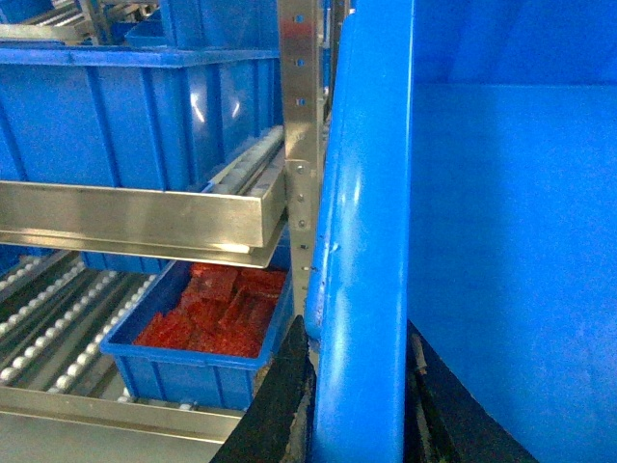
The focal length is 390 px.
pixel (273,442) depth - 64 millimetres.
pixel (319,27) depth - 489 millimetres.
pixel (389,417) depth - 70 millimetres.
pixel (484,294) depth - 231 millimetres.
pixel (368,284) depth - 72 millimetres.
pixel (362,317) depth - 70 millimetres.
